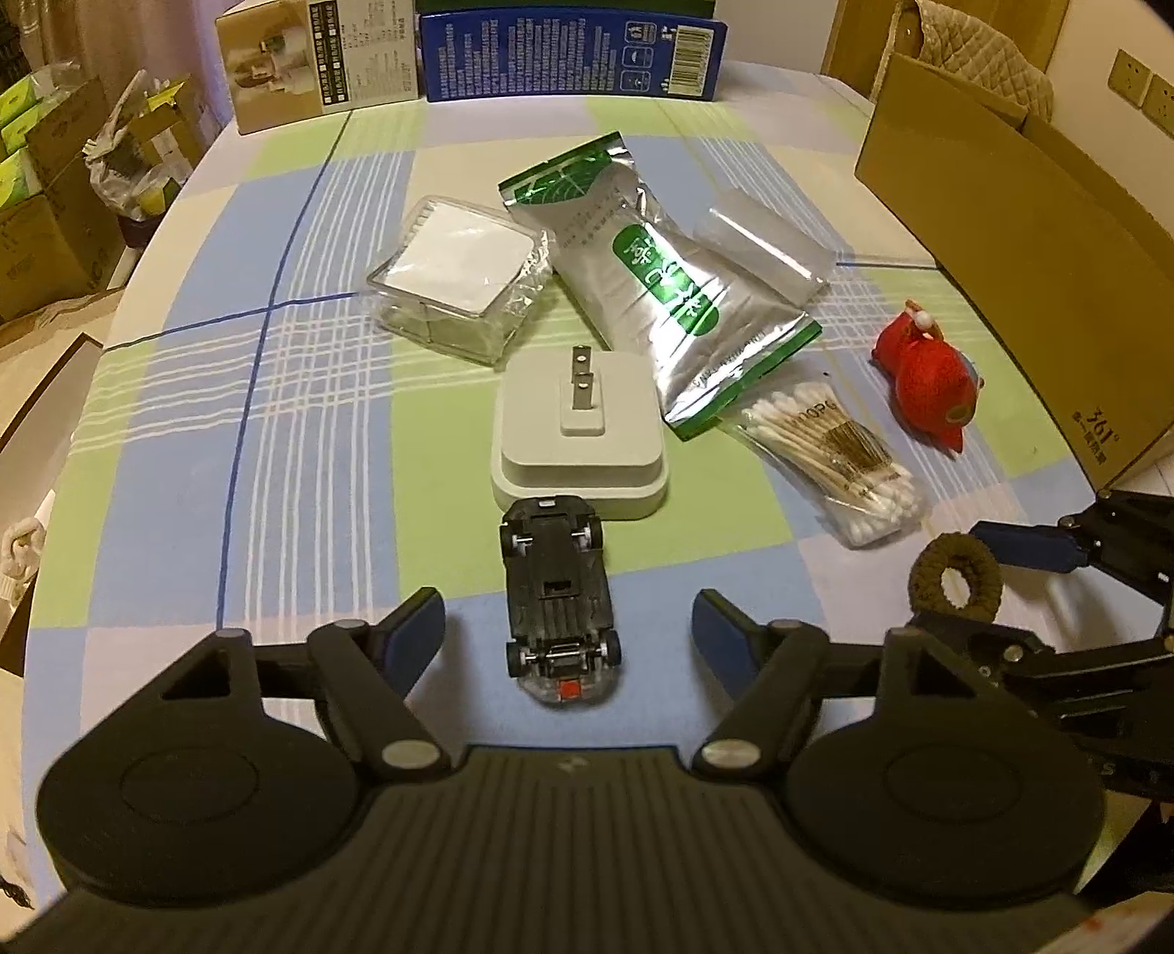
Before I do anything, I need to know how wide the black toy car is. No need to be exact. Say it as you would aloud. Three centimetres
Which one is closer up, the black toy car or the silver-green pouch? The black toy car
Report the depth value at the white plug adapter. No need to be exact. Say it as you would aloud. Nineteen centimetres
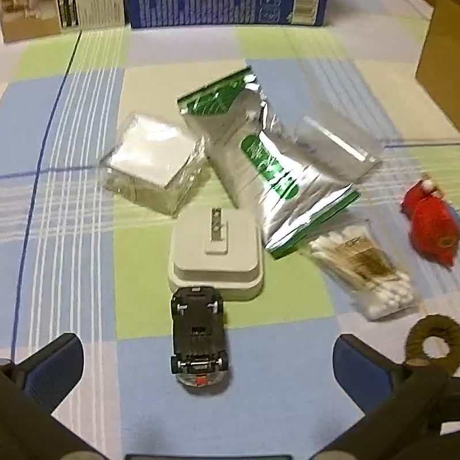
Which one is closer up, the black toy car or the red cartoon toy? The black toy car
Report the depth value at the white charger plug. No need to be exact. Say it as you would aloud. Twenty-eight centimetres
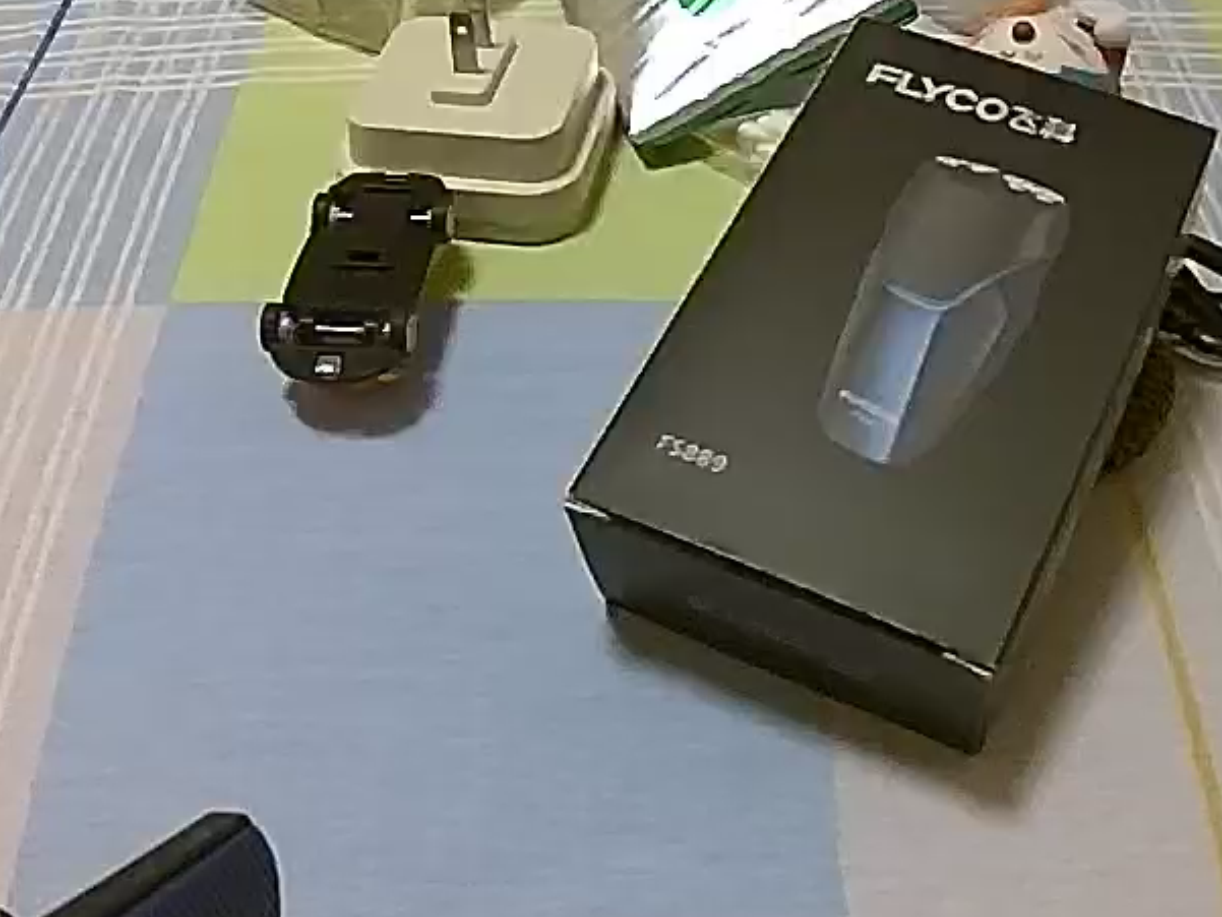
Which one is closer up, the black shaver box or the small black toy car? The black shaver box
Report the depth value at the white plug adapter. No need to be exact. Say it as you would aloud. Thirty-five centimetres
